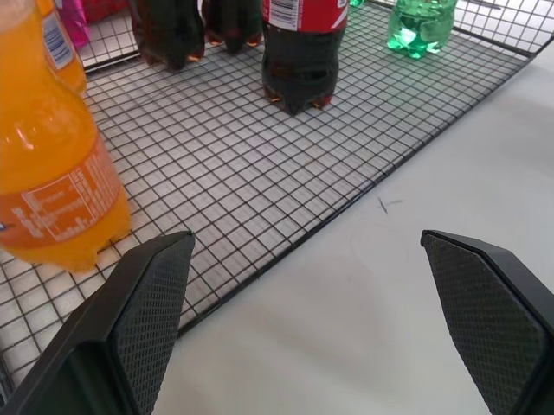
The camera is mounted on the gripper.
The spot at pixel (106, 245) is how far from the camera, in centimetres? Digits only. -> 20.0
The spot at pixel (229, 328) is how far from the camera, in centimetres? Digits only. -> 16.7
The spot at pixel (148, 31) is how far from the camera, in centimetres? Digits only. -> 28.5
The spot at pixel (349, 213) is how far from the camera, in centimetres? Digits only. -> 21.6
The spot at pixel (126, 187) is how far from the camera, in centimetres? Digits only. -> 23.3
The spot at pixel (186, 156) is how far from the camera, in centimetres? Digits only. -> 25.1
